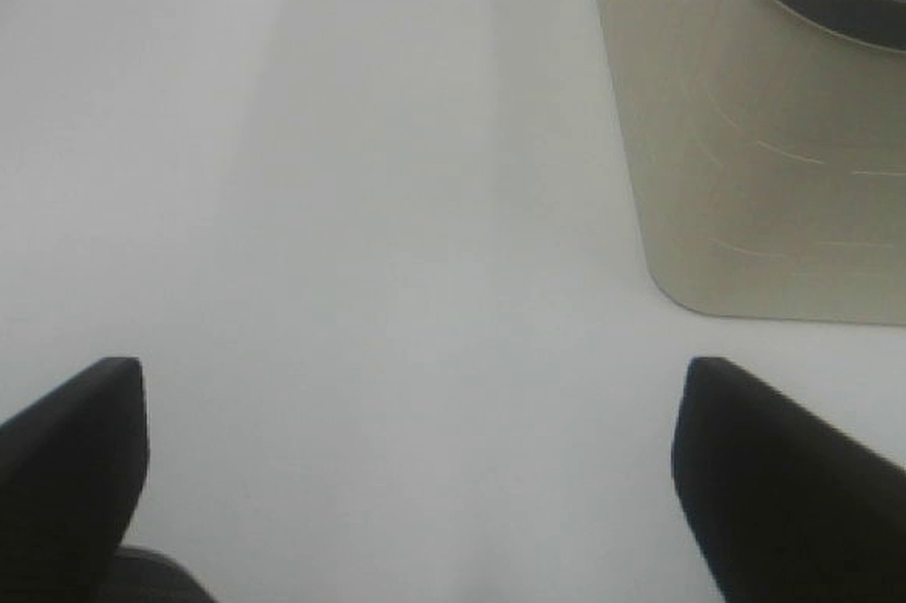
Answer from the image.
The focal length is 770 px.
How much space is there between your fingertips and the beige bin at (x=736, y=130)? about 23.8cm
